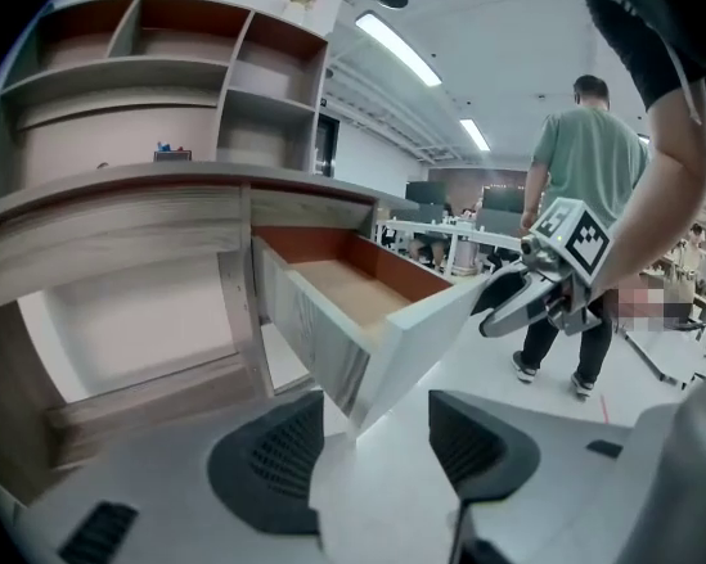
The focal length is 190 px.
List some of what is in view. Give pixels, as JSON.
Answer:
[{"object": "green shirt", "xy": [588, 152]}]

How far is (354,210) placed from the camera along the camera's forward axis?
323mm

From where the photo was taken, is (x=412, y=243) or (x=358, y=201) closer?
(x=358, y=201)

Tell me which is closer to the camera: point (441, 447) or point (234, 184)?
point (441, 447)

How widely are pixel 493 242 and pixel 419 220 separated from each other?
93.0 centimetres

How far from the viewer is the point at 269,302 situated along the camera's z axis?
20.8 cm

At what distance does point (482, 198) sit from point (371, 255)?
2109 millimetres

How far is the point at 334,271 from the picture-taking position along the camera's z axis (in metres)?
0.320

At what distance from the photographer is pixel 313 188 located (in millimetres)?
235

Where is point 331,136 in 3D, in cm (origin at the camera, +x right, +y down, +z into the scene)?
(-44.2, -256.8, 308.4)

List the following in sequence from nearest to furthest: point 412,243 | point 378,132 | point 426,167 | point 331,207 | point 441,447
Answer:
1. point 441,447
2. point 331,207
3. point 412,243
4. point 378,132
5. point 426,167

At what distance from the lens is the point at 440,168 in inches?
168.14

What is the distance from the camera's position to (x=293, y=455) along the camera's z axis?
0.210 ft

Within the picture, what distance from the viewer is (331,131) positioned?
3050mm

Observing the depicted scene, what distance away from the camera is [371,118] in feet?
9.834

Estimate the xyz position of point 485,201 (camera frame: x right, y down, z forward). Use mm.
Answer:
(1354, -885, 1704)

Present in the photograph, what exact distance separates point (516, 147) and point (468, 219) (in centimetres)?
260.1

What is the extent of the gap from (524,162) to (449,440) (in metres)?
5.190
